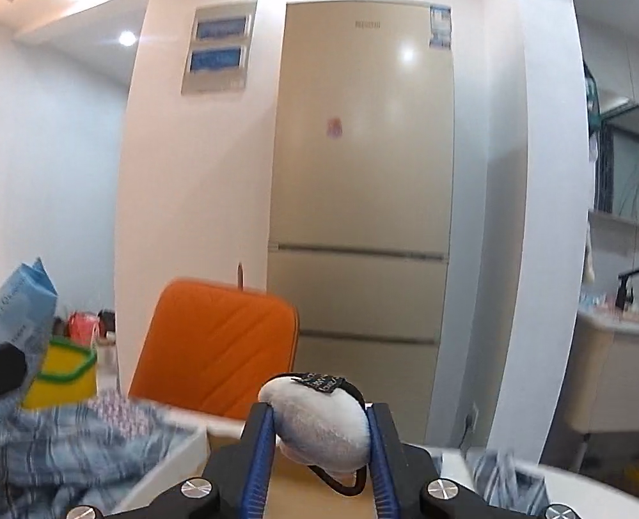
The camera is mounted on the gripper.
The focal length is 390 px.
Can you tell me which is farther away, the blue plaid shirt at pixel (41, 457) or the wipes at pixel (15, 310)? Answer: That would be the blue plaid shirt.
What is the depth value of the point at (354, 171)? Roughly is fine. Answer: I'd say 1.08 m.
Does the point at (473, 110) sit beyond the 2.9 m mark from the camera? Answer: nope
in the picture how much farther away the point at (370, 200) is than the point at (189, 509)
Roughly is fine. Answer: Something like 1.02 m.
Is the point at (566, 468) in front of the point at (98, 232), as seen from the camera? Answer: yep
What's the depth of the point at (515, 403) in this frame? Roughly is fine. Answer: Somewhere near 1.12 m.
